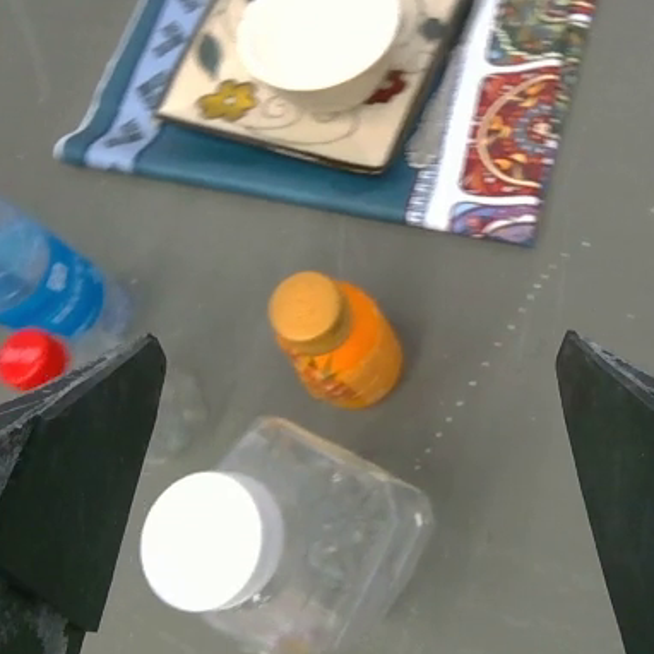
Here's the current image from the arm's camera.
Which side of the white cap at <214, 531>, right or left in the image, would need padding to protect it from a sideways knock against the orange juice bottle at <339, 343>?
right
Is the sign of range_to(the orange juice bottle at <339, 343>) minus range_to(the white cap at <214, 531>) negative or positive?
positive
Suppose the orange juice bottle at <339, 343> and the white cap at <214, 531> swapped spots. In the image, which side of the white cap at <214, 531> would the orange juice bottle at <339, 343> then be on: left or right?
left
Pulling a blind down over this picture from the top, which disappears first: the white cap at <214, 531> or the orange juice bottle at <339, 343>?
the orange juice bottle
